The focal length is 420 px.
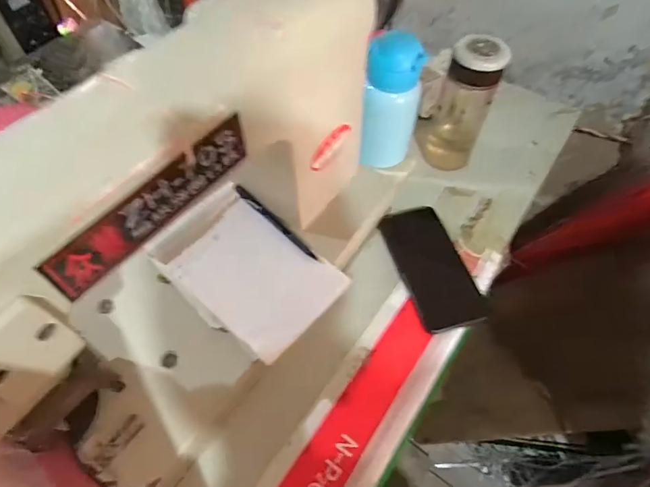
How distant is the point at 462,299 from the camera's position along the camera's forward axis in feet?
1.656

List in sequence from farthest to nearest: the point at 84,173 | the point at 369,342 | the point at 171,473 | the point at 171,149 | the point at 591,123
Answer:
1. the point at 591,123
2. the point at 369,342
3. the point at 171,473
4. the point at 171,149
5. the point at 84,173

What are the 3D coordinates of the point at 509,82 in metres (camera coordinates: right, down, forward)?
(0.348, -0.304, 0.815)

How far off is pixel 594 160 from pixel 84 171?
92.6 centimetres

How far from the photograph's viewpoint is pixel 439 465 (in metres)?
1.010

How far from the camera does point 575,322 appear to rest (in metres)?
0.891

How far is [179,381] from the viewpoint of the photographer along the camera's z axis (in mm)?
400

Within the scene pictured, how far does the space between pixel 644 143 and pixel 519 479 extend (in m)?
0.739

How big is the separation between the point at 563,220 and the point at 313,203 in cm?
70.6

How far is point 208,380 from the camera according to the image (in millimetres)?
403

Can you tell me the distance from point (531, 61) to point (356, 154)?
0.467 meters

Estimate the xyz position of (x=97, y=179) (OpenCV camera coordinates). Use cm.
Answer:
(-13.6, -3.8, 24.5)

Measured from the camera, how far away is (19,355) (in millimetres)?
234

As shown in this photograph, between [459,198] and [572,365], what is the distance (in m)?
0.542

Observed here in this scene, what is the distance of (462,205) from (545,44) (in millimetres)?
391

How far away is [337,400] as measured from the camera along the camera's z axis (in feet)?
1.456

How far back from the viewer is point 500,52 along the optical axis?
1.606 ft

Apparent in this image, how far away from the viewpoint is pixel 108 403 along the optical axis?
0.385 m

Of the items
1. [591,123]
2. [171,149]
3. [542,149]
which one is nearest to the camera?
[171,149]

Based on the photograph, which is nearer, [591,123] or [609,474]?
[609,474]

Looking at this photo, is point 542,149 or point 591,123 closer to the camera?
point 542,149

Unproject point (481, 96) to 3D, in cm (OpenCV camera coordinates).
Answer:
(20.1, -18.9, 55.4)

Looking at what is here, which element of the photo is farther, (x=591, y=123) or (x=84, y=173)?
(x=591, y=123)
